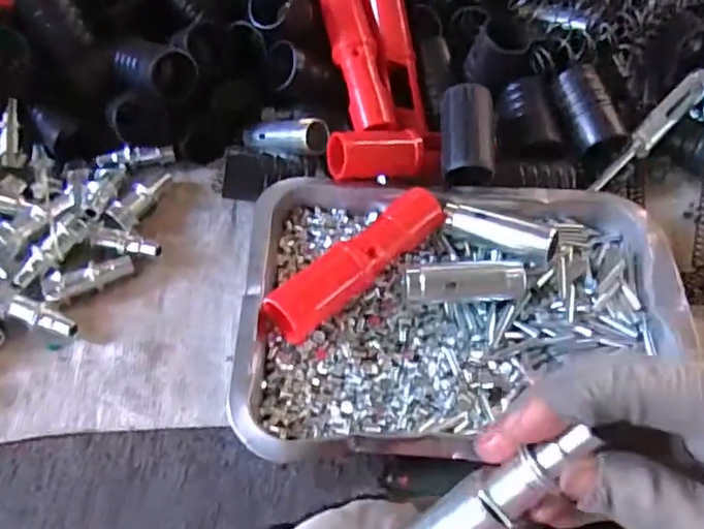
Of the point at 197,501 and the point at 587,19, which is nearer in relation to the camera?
the point at 197,501

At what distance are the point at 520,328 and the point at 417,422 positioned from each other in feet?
0.29

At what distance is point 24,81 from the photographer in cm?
44.6

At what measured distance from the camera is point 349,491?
32.4 cm

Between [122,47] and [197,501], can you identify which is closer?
[197,501]

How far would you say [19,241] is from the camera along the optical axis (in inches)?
15.11

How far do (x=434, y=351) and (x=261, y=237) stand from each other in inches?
4.81

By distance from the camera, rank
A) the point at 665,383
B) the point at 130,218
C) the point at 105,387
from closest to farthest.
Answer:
the point at 665,383 → the point at 105,387 → the point at 130,218

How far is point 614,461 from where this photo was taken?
0.634 ft

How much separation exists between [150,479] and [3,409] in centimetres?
9.5

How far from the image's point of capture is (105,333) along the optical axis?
37.3 centimetres

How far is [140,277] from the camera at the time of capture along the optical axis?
401 millimetres

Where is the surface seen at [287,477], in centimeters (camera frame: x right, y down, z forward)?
(-3.4, 11.1, 32.4)

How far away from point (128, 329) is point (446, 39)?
0.31 meters

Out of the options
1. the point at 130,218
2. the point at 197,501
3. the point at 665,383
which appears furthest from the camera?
the point at 130,218

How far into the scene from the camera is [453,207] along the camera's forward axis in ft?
1.27

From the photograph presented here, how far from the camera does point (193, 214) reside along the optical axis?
1.421ft

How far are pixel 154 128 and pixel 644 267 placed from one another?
13.36 inches

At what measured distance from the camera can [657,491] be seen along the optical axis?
186 millimetres

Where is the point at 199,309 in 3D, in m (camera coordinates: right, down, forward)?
(-0.095, 0.028, 0.388)

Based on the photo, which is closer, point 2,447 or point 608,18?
point 2,447

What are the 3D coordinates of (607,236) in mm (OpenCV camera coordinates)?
(167, -19, 407)

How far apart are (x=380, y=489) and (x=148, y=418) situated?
134 millimetres
